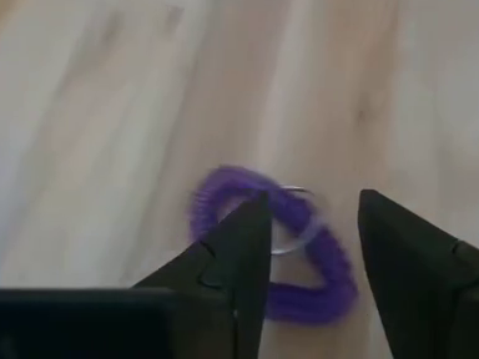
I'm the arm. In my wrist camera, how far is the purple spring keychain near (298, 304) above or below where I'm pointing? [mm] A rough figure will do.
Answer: Down: 29 mm.
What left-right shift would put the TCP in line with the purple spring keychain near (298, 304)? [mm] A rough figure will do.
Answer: Left: 5 mm.
